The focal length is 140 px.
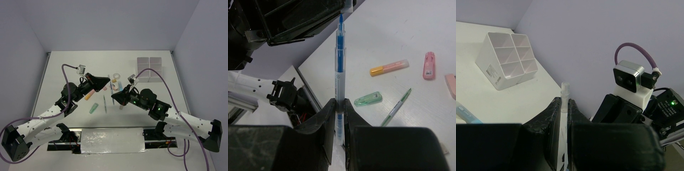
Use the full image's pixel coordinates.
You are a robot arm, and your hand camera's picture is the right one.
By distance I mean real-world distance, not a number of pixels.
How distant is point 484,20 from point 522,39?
233 millimetres

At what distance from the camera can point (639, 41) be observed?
2.039 feet

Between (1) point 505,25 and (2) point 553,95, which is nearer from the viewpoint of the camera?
(2) point 553,95

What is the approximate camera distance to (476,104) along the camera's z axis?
0.408 m

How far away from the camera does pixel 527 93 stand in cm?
58.3

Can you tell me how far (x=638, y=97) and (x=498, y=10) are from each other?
735 millimetres

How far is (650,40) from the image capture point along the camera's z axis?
1.979 ft

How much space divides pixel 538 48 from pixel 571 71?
0.802 feet

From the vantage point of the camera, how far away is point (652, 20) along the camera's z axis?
0.582 meters

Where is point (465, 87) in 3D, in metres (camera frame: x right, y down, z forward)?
(-0.315, 0.003, 0.415)

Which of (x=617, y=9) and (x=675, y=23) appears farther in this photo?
(x=617, y=9)

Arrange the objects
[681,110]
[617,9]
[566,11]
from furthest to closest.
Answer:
[566,11]
[617,9]
[681,110]

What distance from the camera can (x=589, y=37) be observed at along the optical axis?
2.293ft

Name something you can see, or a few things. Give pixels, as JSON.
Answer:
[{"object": "thin clear cap", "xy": [564, 93]}]

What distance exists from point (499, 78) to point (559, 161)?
347 millimetres

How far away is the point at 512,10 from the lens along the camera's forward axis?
721 mm

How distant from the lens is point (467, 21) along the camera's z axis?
0.595 meters

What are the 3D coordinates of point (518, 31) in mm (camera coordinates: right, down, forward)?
(-310, -335, 844)
